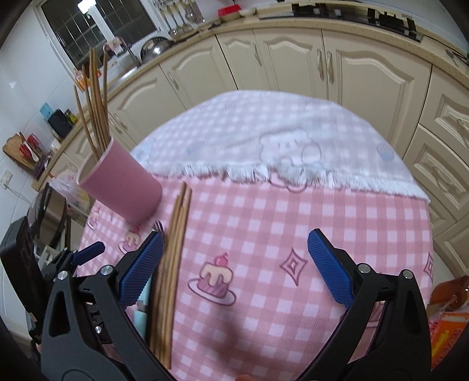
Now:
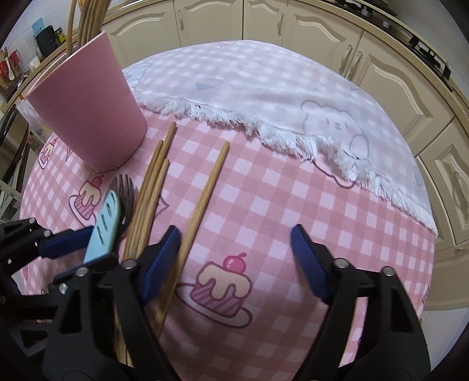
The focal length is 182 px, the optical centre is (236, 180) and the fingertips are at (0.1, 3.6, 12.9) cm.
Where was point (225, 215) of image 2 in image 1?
[212, 232]
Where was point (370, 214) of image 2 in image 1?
[325, 206]
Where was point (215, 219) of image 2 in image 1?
[207, 235]
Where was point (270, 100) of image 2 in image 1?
[236, 145]
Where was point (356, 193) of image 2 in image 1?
[308, 193]
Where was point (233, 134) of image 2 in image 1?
[213, 179]
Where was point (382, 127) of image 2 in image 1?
[338, 124]
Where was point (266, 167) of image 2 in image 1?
[235, 195]
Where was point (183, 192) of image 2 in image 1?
[188, 224]
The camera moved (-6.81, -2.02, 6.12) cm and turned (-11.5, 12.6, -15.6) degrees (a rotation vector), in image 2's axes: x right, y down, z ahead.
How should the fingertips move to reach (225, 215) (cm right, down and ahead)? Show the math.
Match in image 1: (212, 232)
Lens distortion: small
With the camera's turn undone = (212, 232) rotated by (11.5, -12.6, 15.6) degrees = (162, 182)
Shift in x = 162 - 225 = -63 px
Pixels from centre = 162 - 236 = -74 px
Depth = (focal length * move right - pixels from centre * move ahead) / shift = (182 * (-6.81) - (-74) * 6.12) / (-63) = (-1239.42 - (-452.88)) / (-63) = -786.54 / (-63) = 12.5 cm
Right of the camera = (x - centre x) * depth / focal length = (225 - 236) * 12.5 / 182 = -0.8 cm
Down from the camera = (y - centre y) * depth / focal length = (215 - 180) * 12.5 / 182 = 2.4 cm
Offset = (right, down, depth) - fingertips = (-0.8, 2.4, 12.5) - (0.1, 3.6, 12.9) = (-0.9, -1.2, -0.4) cm
Between the fingers? maybe
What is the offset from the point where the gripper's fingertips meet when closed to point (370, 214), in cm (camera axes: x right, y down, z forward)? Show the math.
Match in image 1: (325, 206)
Lens distortion: too large to triangulate
Estimated depth ≈ 12.2 cm
Right of the camera ≈ 11.4 cm
Down from the camera ≈ 2.9 cm
Offset = (right, down, depth) - fingertips = (11.4, 2.9, 12.2) - (0.1, 3.6, 12.9) = (11.3, -0.7, -0.7) cm
Between the fingers? no
